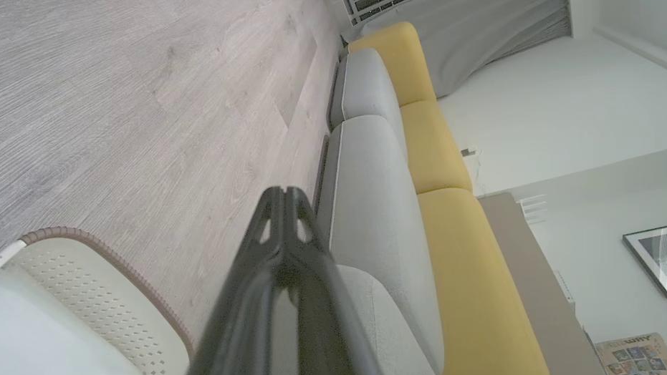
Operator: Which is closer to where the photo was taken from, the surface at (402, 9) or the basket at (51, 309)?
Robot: The basket at (51, 309)
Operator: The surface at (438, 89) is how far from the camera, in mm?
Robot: 3566 millimeters
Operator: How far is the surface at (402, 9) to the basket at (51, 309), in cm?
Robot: 362 centimeters
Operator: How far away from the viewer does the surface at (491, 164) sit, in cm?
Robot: 255 centimeters
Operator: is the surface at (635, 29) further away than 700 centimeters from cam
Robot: No
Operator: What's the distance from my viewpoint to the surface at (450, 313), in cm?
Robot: 150 centimeters
